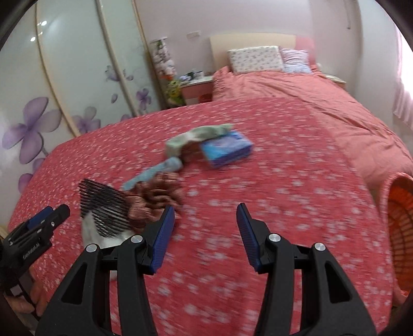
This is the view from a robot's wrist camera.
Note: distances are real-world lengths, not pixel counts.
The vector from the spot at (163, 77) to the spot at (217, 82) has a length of 85.7 centimeters.
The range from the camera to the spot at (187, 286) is 12.5 centimeters.
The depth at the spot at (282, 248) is 6.5 centimeters.
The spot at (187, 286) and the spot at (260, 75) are 187.1 centimeters apart.
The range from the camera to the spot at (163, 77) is 184.1 centimeters.
